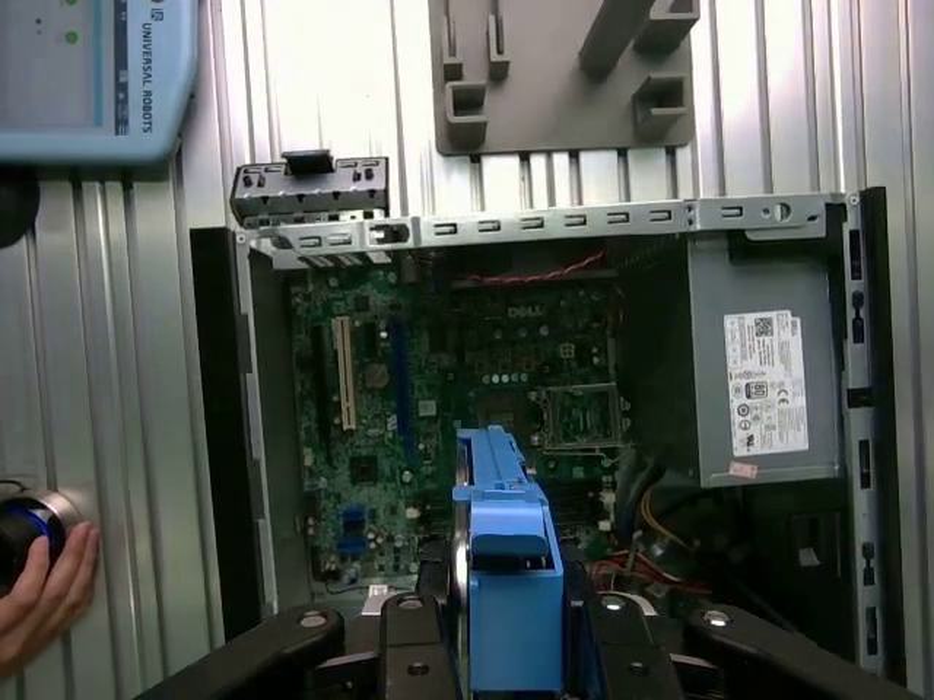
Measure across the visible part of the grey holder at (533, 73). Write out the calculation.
True span ≈ 19.1 cm
Opposite edges: (434, 77), (689, 77)
Apparent span = 689 − 434 = 255 px
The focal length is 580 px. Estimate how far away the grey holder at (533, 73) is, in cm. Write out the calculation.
Depth = focal length × true span / apparent span = 580 × 19.1 / 255 = 43.4 cm
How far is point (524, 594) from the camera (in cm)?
12.7
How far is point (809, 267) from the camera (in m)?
0.31
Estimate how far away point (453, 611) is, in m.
0.13
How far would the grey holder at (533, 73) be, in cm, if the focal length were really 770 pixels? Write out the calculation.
Depth = focal length × true span / apparent span = 770 × 19.1 / 255 = 57.7 cm
